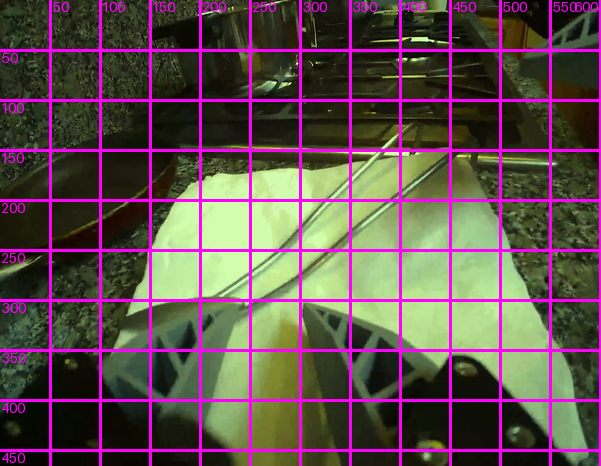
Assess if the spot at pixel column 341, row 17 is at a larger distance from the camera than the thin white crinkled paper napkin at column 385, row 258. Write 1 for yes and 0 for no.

1

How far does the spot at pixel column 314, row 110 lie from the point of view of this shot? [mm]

353 millimeters.

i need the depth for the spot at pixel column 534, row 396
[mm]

93 millimeters.

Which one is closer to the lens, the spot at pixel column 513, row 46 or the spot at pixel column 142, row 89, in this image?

The spot at pixel column 142, row 89.

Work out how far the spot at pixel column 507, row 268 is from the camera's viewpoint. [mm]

128 millimeters.

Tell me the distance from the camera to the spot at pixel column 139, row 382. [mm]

68 millimeters.

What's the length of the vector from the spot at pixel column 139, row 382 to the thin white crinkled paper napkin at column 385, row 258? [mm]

107 millimeters.

